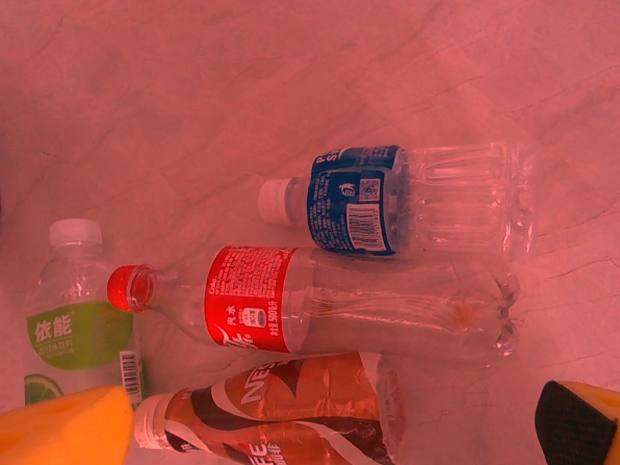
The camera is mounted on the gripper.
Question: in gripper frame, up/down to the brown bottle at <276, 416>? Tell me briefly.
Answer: About 9.3cm down.

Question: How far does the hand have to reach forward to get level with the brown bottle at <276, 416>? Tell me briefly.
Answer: Approx. 8.0cm.

